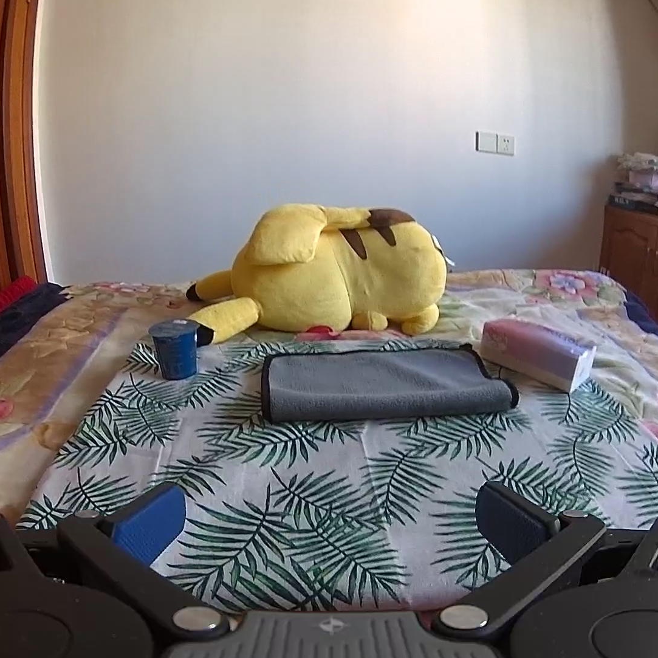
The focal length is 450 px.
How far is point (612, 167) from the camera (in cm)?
155.9
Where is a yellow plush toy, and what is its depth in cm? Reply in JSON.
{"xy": [334, 269], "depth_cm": 73.9}
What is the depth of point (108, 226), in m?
1.605
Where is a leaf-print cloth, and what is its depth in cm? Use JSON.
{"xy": [329, 476], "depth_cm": 39.2}
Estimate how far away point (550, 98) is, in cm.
144.1
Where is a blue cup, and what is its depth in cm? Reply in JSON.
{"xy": [174, 348], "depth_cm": 53.8}
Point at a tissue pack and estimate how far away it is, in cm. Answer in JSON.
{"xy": [539, 353], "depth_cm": 55.6}
